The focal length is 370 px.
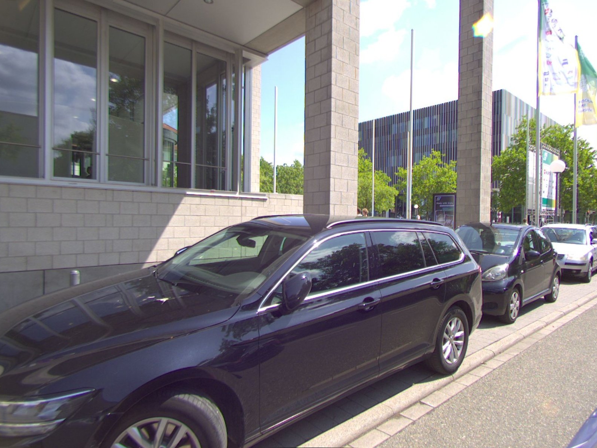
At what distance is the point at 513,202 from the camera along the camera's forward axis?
118ft

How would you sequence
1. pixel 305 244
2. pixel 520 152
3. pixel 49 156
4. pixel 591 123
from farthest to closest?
pixel 520 152 → pixel 591 123 → pixel 49 156 → pixel 305 244

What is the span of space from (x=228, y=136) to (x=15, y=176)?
3.77 metres

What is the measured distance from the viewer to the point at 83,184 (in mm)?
6043

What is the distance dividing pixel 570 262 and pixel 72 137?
11.3 metres

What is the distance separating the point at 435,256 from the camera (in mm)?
3660

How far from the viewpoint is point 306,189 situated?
614 cm

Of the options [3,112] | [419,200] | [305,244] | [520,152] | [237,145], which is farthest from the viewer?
[419,200]

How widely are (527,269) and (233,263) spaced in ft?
15.3

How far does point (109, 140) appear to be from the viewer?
734cm

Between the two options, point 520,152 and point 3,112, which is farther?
point 520,152

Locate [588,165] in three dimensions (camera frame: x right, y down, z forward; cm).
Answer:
(2898, -560, 3564)

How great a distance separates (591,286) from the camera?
855cm

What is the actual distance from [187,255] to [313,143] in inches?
128

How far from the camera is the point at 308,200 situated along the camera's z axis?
6.10 meters

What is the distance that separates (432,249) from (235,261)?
1.99 metres

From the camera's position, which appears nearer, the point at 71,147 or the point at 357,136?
the point at 357,136

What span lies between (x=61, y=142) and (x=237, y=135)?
11.8 feet

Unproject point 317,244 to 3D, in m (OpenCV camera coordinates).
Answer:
(0.14, 0.14, 2.64)

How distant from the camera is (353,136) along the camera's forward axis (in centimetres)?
601

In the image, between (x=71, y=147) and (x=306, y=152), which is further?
(x=71, y=147)

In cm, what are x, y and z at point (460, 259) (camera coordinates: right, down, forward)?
(172, 36, 384)

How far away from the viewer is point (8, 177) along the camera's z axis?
534 centimetres
